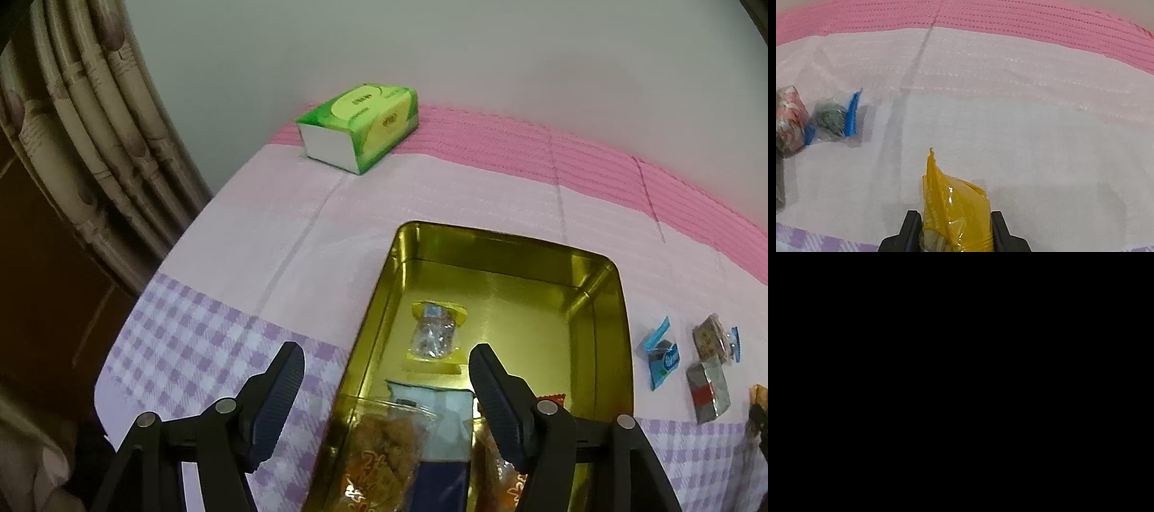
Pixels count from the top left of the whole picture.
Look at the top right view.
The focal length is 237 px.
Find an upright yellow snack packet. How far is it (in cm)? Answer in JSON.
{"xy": [957, 239], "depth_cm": 8.6}
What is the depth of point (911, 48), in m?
0.23
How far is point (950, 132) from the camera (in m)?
0.17
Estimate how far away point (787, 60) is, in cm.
23.1
